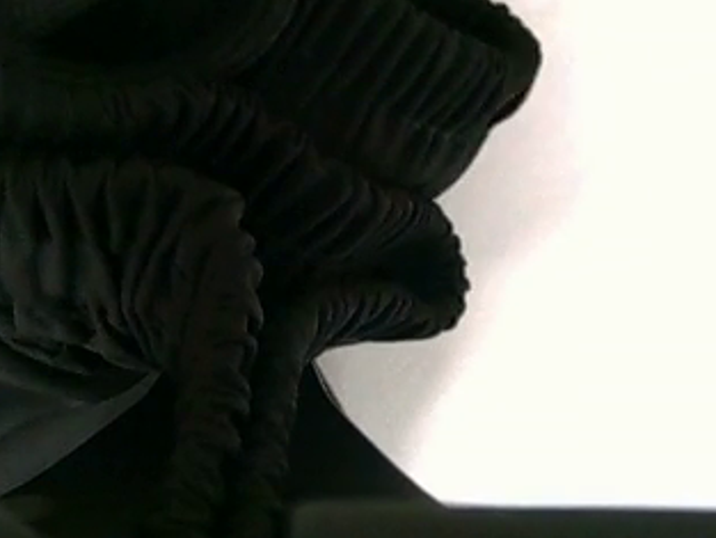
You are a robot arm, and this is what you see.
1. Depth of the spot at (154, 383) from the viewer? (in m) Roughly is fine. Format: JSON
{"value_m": 0.11}
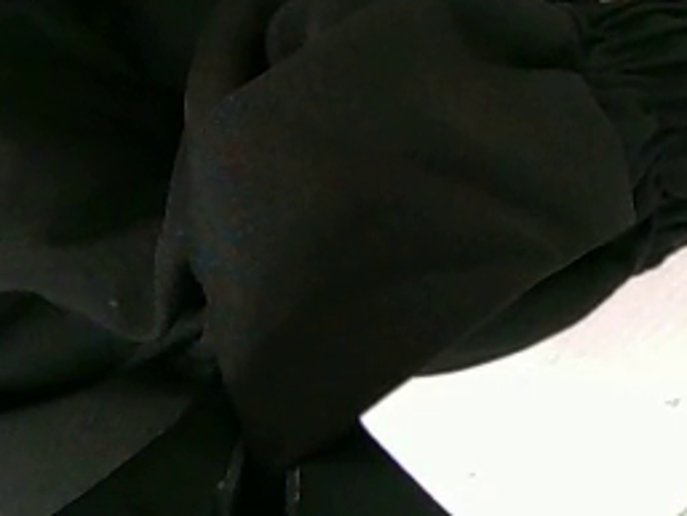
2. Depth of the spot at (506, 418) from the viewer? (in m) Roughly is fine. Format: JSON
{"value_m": 0.27}
